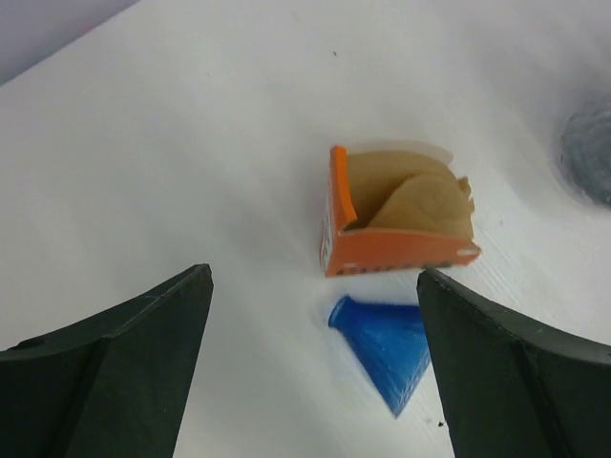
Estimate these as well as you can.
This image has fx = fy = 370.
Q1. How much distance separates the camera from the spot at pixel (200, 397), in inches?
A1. 12

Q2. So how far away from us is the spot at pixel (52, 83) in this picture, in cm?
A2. 35

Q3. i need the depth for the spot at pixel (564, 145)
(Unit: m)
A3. 0.33

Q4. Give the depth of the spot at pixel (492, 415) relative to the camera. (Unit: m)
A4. 0.09

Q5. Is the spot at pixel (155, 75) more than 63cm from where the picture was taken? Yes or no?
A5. No.

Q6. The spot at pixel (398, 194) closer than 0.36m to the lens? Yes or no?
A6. Yes.

